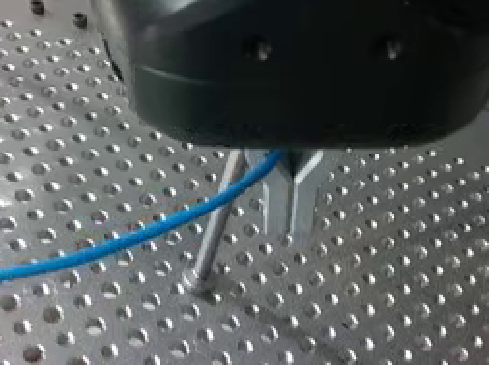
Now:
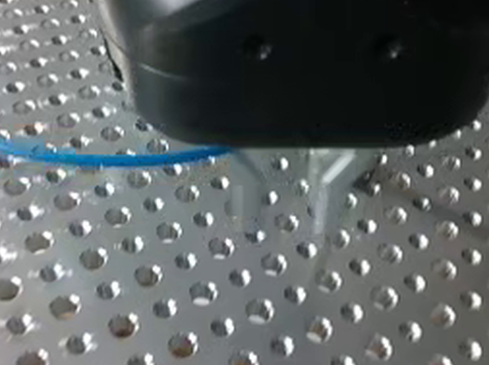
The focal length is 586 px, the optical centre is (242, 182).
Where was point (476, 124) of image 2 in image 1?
[306, 231]
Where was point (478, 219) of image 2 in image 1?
[296, 324]
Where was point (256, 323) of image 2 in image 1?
out of view
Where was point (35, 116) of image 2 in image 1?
out of view
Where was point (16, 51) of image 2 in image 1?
out of view
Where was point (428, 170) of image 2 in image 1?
[262, 279]
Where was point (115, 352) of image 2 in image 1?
out of view
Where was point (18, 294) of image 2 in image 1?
out of view
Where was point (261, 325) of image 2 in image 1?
out of view
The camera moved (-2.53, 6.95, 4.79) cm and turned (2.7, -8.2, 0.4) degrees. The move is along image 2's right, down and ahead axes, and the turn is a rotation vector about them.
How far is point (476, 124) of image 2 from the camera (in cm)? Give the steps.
Match in image 1: (306, 231)
Lens distortion: small
Without the rotation = (306, 231) rotated by (-2.7, 8.2, -0.4) degrees = (394, 260)
Disparity in y = 260 − 124 = 136 px
Pixels from centre = 260 − 182 = 78 px
Depth = (focal length × move down − pixels from centre × move ahead) / disparity = (586 × 6.95 − 78 × 4.79) / 136 = (4072.7 − 373.62) / 136 = 3699.08 / 136 = 27.2 cm
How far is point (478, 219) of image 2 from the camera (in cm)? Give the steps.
Match in image 1: (296, 324)
Lens distortion: small
Without the rotation = (296, 324) rotated by (-2.7, 8.2, -0.4) degrees = (385, 357)
Disparity in y = 357 − 219 = 138 px
Pixels from centre = 357 − 182 = 175 px
Depth = (focal length × move down − pixels from centre × move ahead) / disparity = (586 × 6.95 − 175 × 4.79) / 138 = (4072.7 − 838.25) / 138 = 3234.45 / 138 = 23.4 cm
